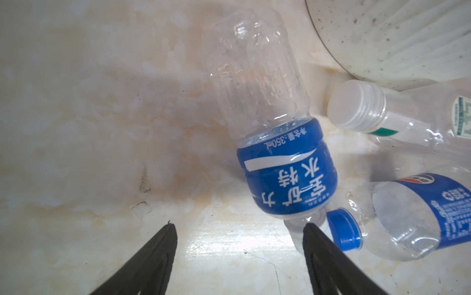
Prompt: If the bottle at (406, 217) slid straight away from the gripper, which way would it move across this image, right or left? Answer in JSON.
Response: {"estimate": "right"}

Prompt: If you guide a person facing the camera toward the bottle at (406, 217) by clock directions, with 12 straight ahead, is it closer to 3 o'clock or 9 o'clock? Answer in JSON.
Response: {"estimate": "9 o'clock"}

